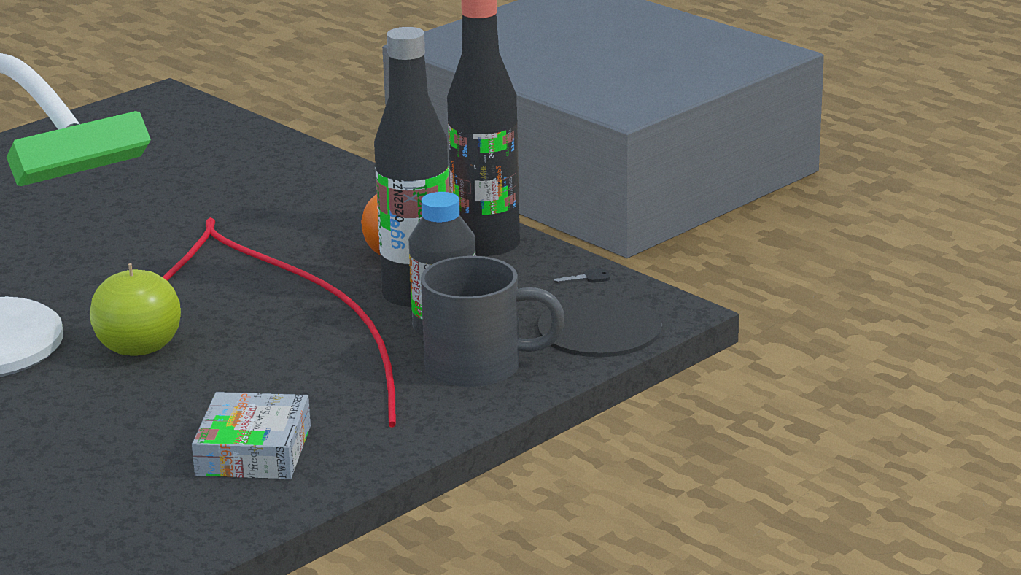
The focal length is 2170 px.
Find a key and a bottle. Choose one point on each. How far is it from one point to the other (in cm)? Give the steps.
Key: pixel (588, 276), depth: about 185.5 cm
Bottle: pixel (405, 158), depth: about 175.7 cm
Offset in the image plane: about 17.9 cm
Depth offset = 185.5 - 175.7 = 9.8 cm
Distance = sqrt(offset in the image plane^2 + depth offset^2) = sqrt(17.9^2 + 9.8^2) = 20.4 cm
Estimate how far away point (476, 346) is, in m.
1.676
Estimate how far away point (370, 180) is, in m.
2.056
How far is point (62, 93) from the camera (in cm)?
402.9
